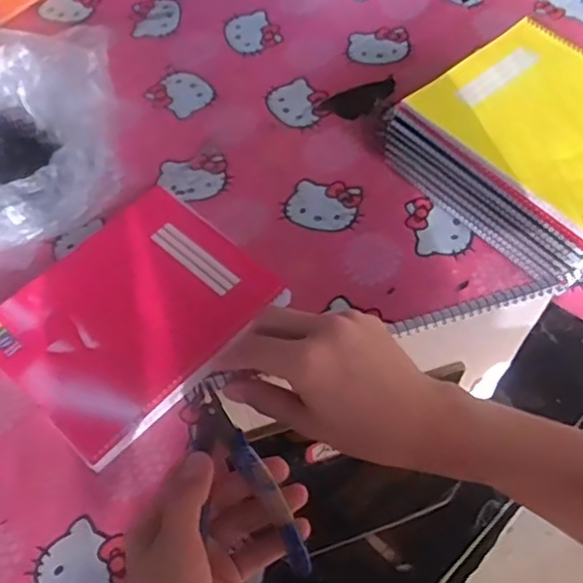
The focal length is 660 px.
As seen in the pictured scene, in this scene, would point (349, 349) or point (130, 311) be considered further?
point (130, 311)

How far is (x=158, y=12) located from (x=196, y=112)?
205mm

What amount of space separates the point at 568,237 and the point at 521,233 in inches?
2.05

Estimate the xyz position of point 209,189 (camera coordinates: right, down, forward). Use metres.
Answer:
(-0.094, -0.117, 0.776)

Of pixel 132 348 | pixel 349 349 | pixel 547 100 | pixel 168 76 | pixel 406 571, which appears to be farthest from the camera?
pixel 168 76

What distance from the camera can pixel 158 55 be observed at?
926 millimetres

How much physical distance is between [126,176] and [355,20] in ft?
1.32

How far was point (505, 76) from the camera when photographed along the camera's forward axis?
2.394 feet

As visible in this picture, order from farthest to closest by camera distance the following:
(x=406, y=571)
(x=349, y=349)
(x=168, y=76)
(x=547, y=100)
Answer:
(x=168, y=76) > (x=547, y=100) > (x=406, y=571) > (x=349, y=349)

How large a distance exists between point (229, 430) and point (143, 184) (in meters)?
0.47

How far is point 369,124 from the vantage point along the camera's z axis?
0.82 metres

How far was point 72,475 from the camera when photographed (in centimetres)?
59.6

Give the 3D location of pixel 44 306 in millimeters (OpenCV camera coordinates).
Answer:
(-249, 17, 672)

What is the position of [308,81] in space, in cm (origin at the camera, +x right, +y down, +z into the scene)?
(2.3, -27.3, 88.3)

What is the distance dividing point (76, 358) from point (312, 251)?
26.9cm

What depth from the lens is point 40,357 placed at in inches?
25.44

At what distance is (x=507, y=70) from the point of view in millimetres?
735

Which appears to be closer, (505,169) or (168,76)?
(505,169)

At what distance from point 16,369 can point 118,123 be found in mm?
357

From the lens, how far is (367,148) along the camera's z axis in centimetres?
80.2

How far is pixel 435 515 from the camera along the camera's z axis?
56.2 cm

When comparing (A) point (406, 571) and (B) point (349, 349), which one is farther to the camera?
(A) point (406, 571)

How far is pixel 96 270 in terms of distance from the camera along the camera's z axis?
69.3cm
